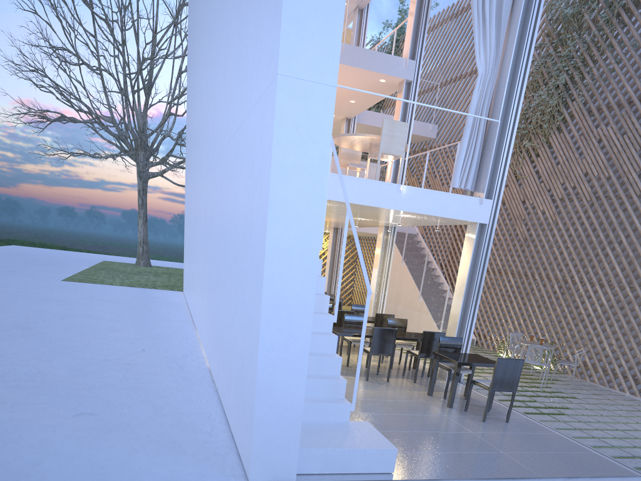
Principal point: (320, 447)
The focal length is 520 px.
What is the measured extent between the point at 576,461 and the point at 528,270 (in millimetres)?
3772

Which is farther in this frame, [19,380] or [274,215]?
[19,380]

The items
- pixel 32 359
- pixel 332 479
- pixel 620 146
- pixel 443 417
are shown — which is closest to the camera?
pixel 332 479

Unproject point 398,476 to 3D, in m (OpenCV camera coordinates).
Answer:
(0.35, 0.13, 2.28)

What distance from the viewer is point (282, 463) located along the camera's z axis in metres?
2.07

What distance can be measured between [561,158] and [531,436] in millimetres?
3861

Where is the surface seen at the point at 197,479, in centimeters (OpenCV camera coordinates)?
(-49, 13, 206)

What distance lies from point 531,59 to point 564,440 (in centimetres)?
266

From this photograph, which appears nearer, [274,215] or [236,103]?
[274,215]

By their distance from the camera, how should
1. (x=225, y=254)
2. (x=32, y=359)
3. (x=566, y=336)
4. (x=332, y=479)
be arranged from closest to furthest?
(x=332, y=479), (x=225, y=254), (x=32, y=359), (x=566, y=336)

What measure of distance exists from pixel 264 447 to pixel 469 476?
0.99 meters

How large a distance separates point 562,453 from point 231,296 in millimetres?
1977

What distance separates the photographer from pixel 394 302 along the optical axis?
7.32m

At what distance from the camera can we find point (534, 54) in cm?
555

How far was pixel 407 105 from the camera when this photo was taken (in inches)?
204

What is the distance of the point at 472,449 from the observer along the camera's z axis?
8.98ft

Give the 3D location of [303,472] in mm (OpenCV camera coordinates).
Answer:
(-70, 105, 2182)

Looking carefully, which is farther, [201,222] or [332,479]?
[201,222]

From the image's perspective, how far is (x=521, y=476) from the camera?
2452mm

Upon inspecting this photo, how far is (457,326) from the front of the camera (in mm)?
4142

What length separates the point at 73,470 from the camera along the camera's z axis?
6.59ft

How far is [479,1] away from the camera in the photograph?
3.42 metres

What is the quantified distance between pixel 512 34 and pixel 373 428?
3.06 meters
